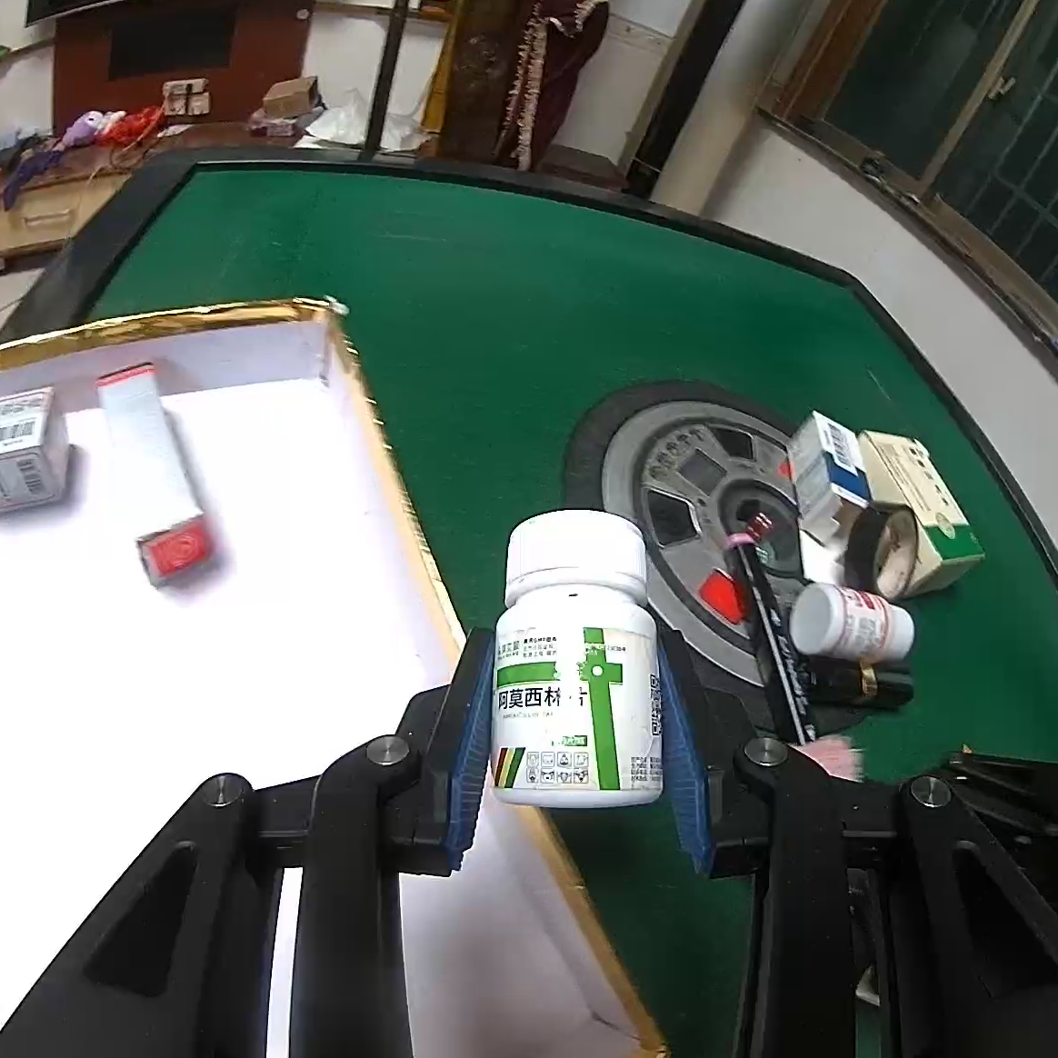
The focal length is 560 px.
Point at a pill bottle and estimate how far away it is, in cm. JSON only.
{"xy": [576, 677], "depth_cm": 9.6}
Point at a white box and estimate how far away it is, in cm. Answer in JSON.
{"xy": [162, 514], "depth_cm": 15.6}
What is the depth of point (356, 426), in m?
0.227
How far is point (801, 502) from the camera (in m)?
0.314
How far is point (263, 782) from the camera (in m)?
0.145
